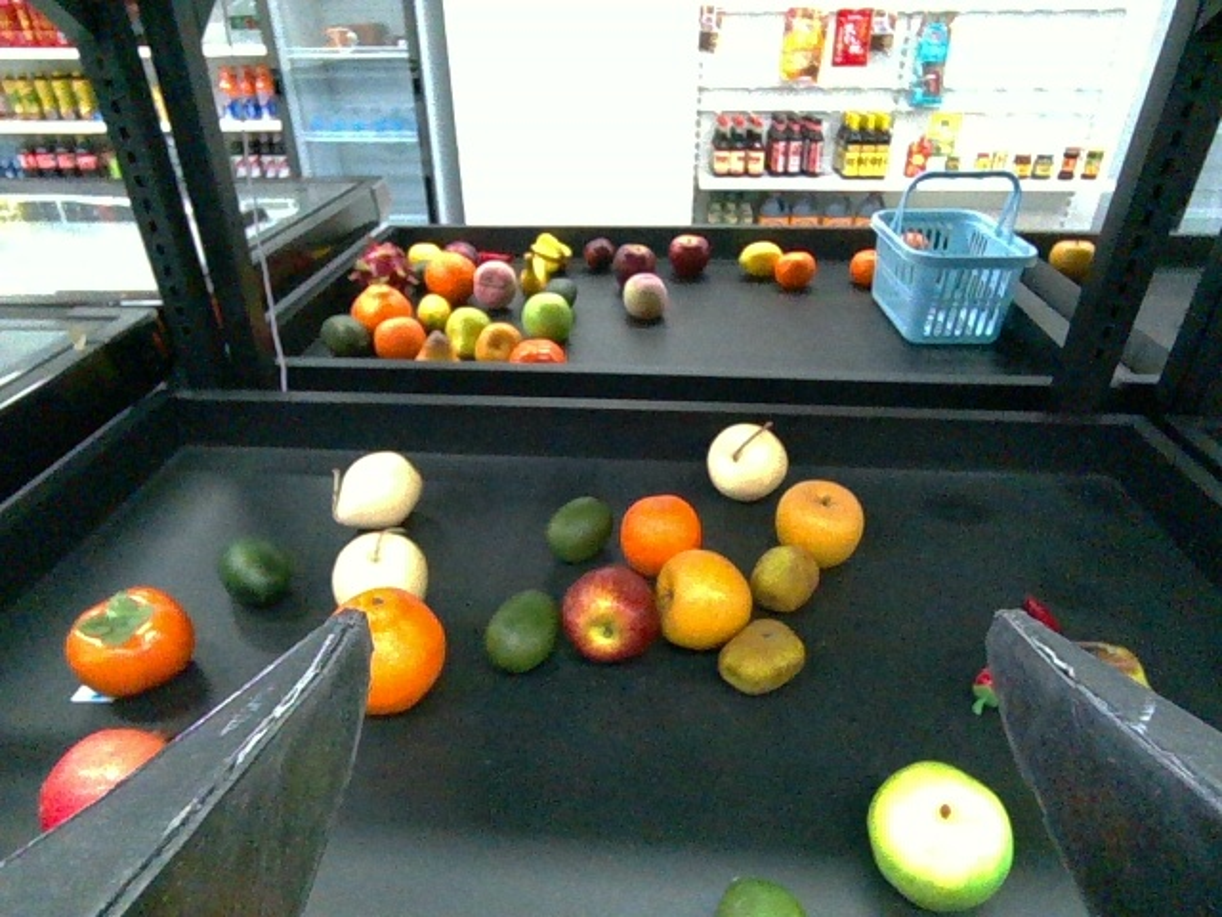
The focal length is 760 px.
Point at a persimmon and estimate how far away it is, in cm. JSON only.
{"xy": [128, 639], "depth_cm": 59.5}
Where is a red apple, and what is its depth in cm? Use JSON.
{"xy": [608, 610], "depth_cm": 63.1}
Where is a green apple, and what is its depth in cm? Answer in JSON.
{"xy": [942, 835], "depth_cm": 46.7}
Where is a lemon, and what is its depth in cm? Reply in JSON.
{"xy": [758, 258], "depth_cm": 156.6}
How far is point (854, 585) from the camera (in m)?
0.743
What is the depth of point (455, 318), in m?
1.227
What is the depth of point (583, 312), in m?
1.403
